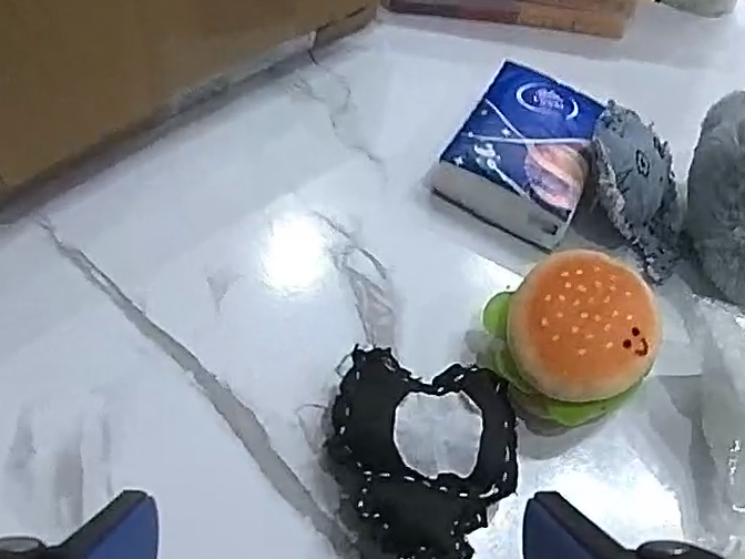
<question>To move the small grey plush at x=636, y=175 farther from the middle of the picture, which way would it have to go, left or right?
Options: left | right</question>
<answer>right</answer>
<question>If someone looks at a mirrored copy of this photo, which side, left or right, should they search for the small grey plush at x=636, y=175?
Options: left | right</question>
<answer>left</answer>
<question>To get the burger plush at x=581, y=336 more centred, should the arm rotate the camera a bit left?
Options: yes | no</question>
<answer>no</answer>
